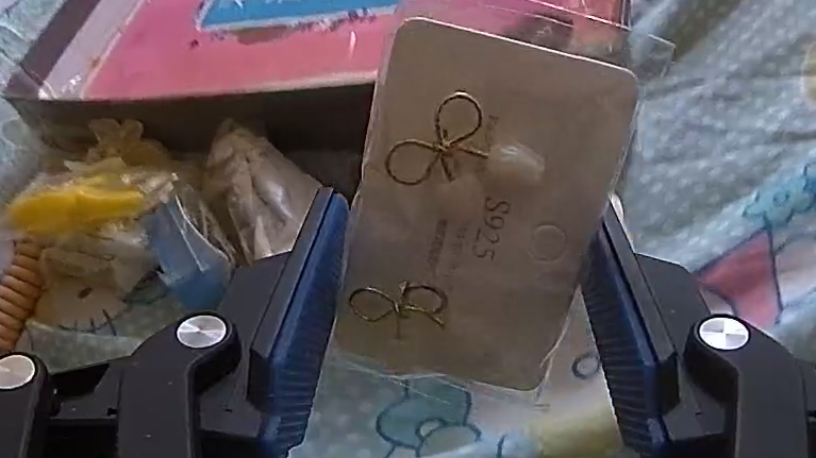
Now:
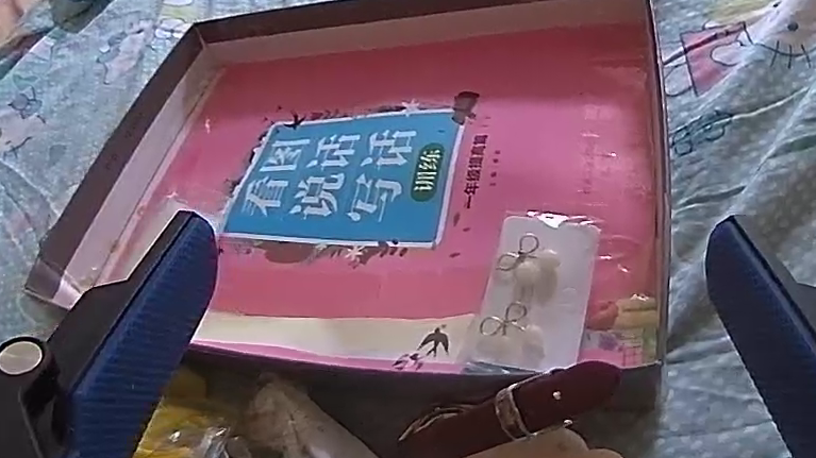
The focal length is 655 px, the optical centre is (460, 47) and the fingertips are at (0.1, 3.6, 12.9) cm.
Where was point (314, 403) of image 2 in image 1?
[272, 145]
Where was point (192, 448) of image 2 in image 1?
[140, 190]
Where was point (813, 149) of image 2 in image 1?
out of view
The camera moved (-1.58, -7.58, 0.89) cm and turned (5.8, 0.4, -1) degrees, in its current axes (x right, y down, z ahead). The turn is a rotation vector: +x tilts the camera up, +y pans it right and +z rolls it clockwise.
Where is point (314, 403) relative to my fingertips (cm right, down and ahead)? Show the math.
In image 1: (272, 145)
Lens distortion: too large to triangulate
Estimated depth ≈ 21.3 cm
Right of the camera ≈ -5.4 cm
Down from the camera ≈ 13.2 cm
Offset = (right, down, depth) - fingertips = (-5.4, 13.2, 21.3) - (0.1, 3.6, 12.9) = (-5.5, 9.6, 8.4) cm
Between the fingers? no
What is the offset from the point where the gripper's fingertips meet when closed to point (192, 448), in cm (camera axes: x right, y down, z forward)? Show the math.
In image 1: (140, 190)
Lens distortion: too large to triangulate
Estimated depth ≈ 18.8 cm
Right of the camera ≈ -9.7 cm
Down from the camera ≈ 14.4 cm
Offset = (right, down, depth) - fingertips = (-9.7, 14.4, 18.8) - (0.1, 3.6, 12.9) = (-9.8, 10.8, 5.9) cm
Between the fingers? no
